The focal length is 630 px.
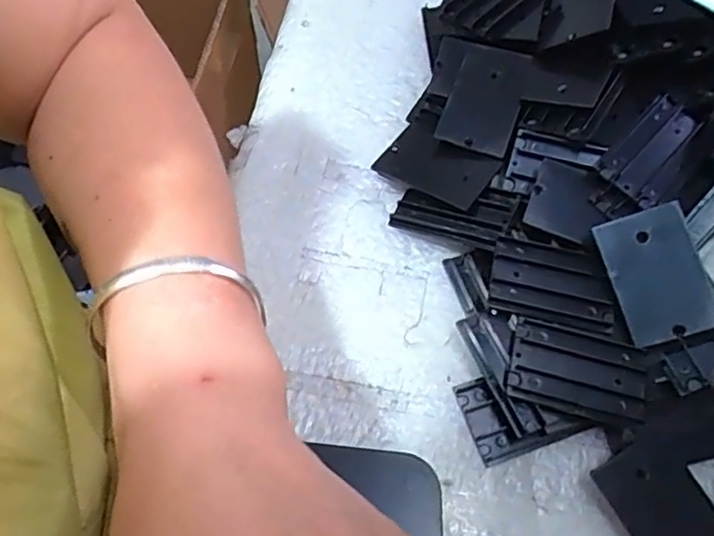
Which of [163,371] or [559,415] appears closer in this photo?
[163,371]

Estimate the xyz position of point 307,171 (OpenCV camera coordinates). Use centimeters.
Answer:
(-2.5, -4.9, 31.9)

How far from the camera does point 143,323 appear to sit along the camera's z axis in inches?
7.13

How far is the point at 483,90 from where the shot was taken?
0.323m

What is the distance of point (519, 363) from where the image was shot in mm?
261

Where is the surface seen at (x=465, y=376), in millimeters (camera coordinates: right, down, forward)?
(47, 47, 273)

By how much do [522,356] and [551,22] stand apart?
188 millimetres

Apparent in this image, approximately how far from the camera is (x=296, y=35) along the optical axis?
0.369m

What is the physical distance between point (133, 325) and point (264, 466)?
60mm

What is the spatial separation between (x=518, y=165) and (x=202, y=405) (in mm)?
208

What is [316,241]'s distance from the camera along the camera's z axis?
303 millimetres

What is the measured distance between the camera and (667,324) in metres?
0.260

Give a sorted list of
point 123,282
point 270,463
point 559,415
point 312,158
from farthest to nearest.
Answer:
point 312,158
point 559,415
point 123,282
point 270,463

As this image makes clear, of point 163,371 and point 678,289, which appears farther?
point 678,289

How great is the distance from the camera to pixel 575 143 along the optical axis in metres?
0.302

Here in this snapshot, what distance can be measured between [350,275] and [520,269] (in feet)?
0.256

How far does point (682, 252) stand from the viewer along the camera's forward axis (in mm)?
265

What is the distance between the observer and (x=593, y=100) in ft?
0.982

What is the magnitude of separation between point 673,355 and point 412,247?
0.123m

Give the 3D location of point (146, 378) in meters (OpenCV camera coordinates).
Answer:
(-0.057, 0.030, 0.171)

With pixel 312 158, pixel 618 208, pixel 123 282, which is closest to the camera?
pixel 123 282

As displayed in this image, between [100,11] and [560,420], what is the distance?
0.809 ft

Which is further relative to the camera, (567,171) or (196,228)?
(567,171)
